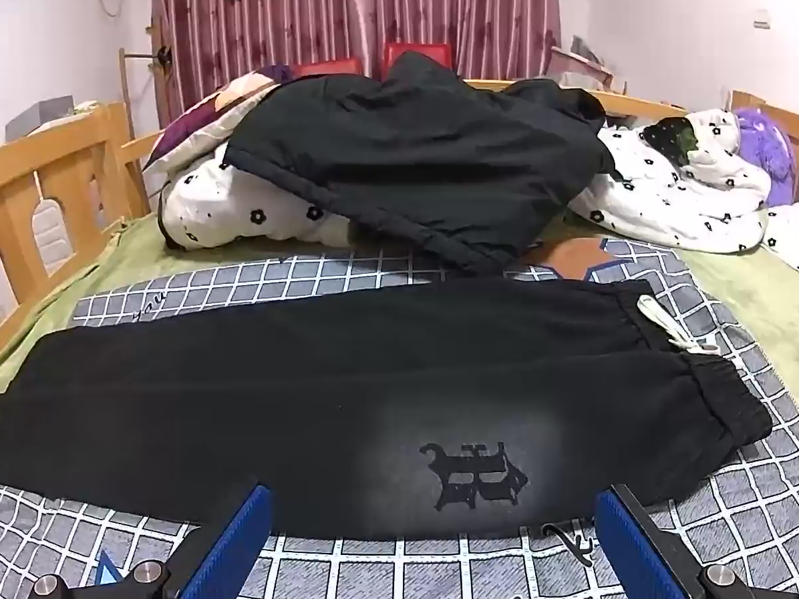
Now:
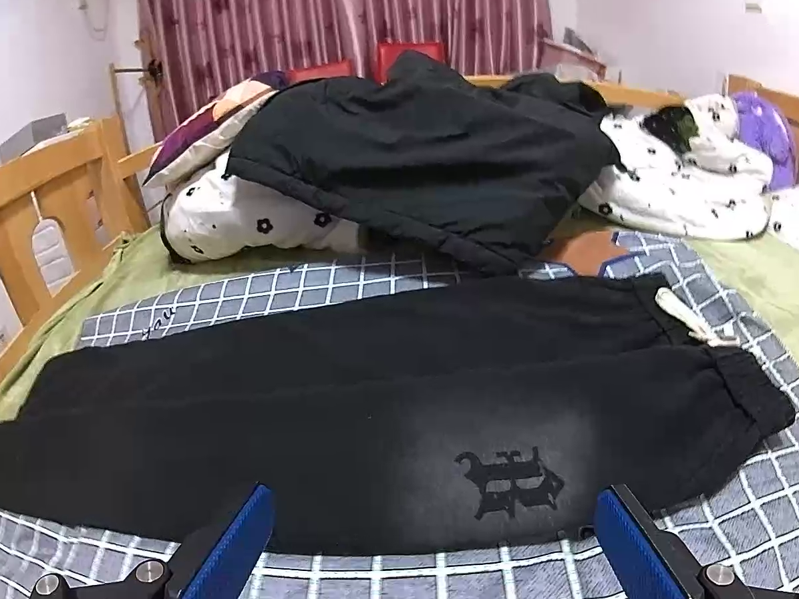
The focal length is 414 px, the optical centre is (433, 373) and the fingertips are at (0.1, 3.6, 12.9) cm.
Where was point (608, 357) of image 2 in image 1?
[584, 359]
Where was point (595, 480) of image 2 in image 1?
[560, 479]
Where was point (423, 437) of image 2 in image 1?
[395, 429]
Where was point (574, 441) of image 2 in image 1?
[545, 440]
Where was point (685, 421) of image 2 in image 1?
[658, 427]
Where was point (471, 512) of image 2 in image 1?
[432, 502]
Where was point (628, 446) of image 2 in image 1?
[599, 449]
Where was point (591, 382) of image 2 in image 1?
[567, 383]
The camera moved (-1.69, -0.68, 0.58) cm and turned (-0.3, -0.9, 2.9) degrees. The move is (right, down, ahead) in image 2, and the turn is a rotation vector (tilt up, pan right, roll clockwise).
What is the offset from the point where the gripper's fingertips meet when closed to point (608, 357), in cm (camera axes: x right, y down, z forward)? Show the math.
In image 1: (584, 359)
Lens distortion: too large to triangulate
Depth by eye ≈ 33.5 cm
Right of the camera ≈ 15.1 cm
Down from the camera ≈ -1.3 cm
From the fingertips = (right, down, depth) − fingertips = (15.1, -1.3, 33.5) − (0.1, 3.6, 12.9) = (15.0, -4.9, 20.6) cm
If I closed now, would that point be between the fingertips? no
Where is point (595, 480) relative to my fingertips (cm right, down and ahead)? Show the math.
In image 1: (560, 479)
Lens distortion: too large to triangulate
Depth by eye ≈ 26.6 cm
Right of the camera ≈ 11.3 cm
Down from the camera ≈ 7.5 cm
From the fingertips = (right, down, depth) − fingertips = (11.3, 7.5, 26.6) − (0.1, 3.6, 12.9) = (11.2, 3.9, 13.7) cm
If I closed now, would that point be between the fingertips? no
